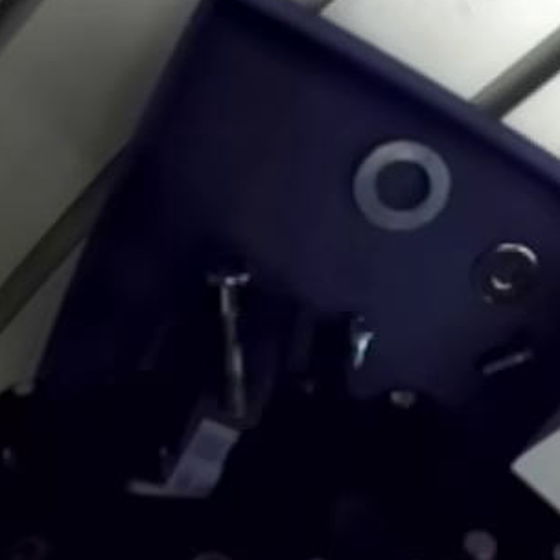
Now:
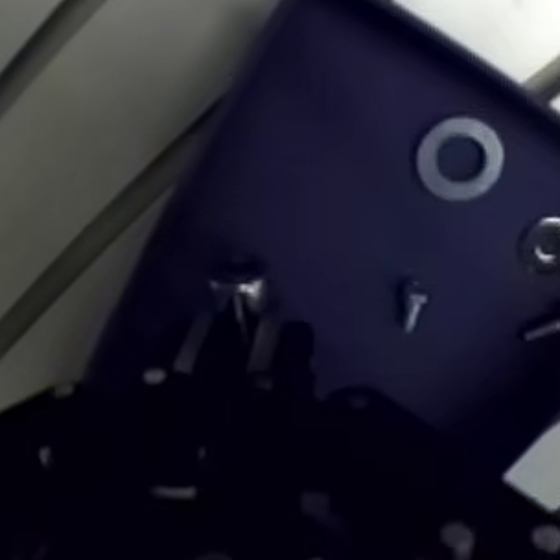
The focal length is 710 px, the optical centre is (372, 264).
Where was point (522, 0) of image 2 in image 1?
[468, 6]
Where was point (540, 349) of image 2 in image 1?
[502, 379]
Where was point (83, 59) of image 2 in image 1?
[0, 91]
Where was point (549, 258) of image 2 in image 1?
[507, 287]
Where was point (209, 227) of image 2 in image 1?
[138, 263]
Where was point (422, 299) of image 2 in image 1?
[369, 335]
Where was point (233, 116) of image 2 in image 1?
[154, 147]
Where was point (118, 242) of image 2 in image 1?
[51, 278]
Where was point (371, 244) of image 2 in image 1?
[311, 276]
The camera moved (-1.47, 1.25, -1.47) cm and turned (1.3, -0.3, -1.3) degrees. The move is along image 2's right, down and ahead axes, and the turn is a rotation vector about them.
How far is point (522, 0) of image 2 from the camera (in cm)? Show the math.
Match in image 1: (468, 6)
Lens distortion: too large to triangulate
Depth by eye ~ 17.4 cm
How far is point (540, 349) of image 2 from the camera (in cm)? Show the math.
Match in image 1: (502, 379)
Lens distortion: small
Corrected for the turn = (502, 379) rotated by (-1.3, 0.3, 1.3) degrees = (504, 399)
Shift in y = 399 - 349 = 50 px
Pixels from centre = 399 - 264 = 135 px
Depth = (focal length * move down - pixels from centre * move ahead) / shift = (710 * 1.25 - 135 * (-1.47)) / 50 = (887.5 - (-198.45)) / 50 = 1085.95 / 50 = 21.7 cm
